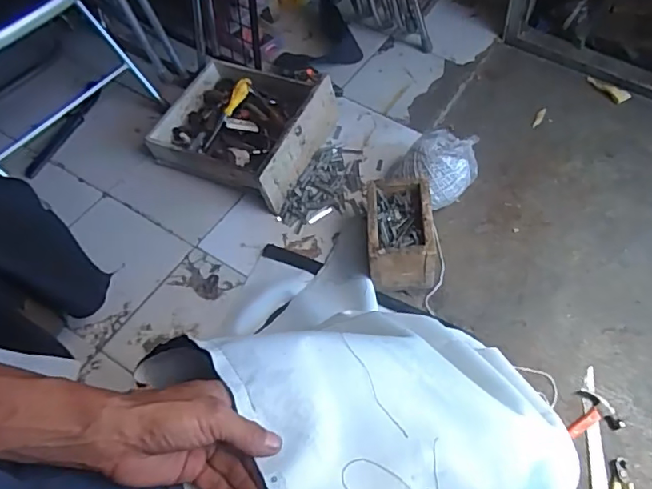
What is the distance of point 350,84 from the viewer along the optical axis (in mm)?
1465

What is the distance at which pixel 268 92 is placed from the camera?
136.6 centimetres

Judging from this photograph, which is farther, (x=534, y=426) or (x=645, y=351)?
(x=645, y=351)

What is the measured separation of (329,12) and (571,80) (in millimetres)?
750

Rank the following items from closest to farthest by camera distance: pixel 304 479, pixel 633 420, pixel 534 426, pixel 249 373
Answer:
pixel 304 479 → pixel 249 373 → pixel 534 426 → pixel 633 420

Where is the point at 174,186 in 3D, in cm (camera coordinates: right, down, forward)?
(-37.2, -14.8, 136.2)

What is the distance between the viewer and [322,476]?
0.436 meters

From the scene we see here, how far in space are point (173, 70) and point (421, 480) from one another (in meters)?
1.369

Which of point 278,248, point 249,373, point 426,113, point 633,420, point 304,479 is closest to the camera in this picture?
point 304,479

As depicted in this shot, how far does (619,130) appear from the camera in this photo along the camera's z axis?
1308mm

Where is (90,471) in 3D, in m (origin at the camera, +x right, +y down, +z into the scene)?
(-0.169, 0.166, 0.411)

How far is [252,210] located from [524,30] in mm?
990

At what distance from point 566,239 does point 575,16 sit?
72.6cm

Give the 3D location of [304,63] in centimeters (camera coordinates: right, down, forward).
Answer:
(-5.6, -52.4, 150.3)

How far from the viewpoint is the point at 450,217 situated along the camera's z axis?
4.096 feet

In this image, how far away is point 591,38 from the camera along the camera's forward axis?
1.439 metres

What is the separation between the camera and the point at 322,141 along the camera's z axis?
136.5 cm

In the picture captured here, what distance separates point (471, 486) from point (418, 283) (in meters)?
0.640

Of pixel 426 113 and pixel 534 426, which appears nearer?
pixel 534 426

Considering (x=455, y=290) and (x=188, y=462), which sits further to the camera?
(x=455, y=290)

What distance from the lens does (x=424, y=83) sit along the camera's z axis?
145.3 centimetres

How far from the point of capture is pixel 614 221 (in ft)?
3.885

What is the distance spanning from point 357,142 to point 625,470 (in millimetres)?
964
